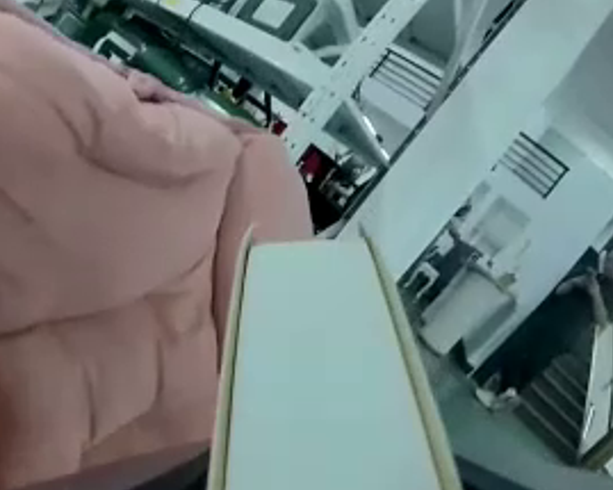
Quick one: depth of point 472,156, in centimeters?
About 101.0cm

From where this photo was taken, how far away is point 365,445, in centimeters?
About 7.3cm

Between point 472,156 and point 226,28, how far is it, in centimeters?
About 79.3cm

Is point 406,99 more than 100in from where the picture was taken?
Yep

